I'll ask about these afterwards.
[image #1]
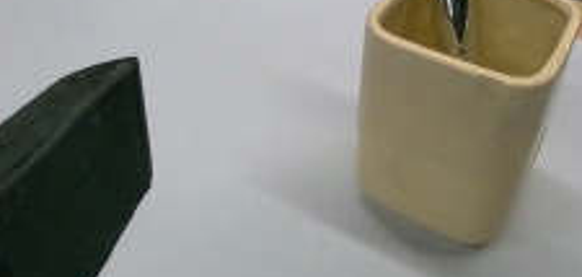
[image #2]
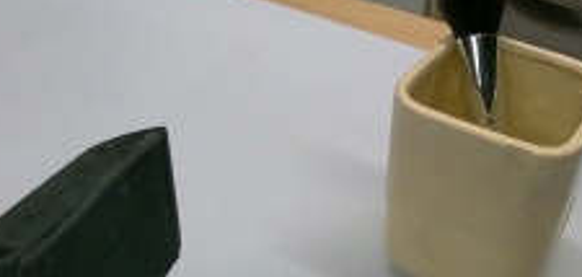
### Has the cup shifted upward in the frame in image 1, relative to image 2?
yes

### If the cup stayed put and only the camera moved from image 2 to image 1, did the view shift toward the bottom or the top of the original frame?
the bottom

